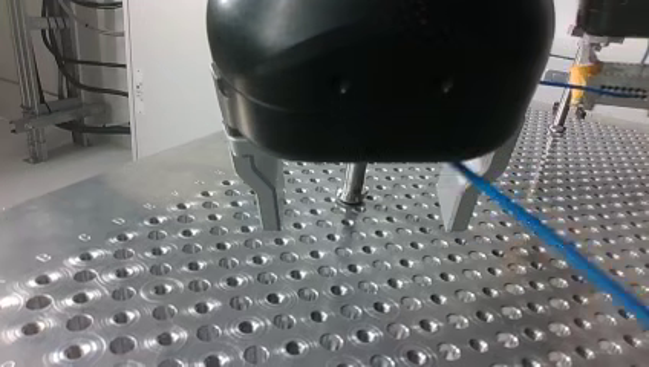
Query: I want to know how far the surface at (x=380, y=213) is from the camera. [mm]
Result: 274 mm
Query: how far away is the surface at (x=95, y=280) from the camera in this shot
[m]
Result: 0.186 m
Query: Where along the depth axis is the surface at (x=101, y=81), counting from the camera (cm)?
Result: 188.1 cm
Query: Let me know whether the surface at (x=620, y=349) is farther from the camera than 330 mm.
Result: No
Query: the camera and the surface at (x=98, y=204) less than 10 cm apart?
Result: No
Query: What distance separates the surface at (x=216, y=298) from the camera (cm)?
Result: 18.6 cm
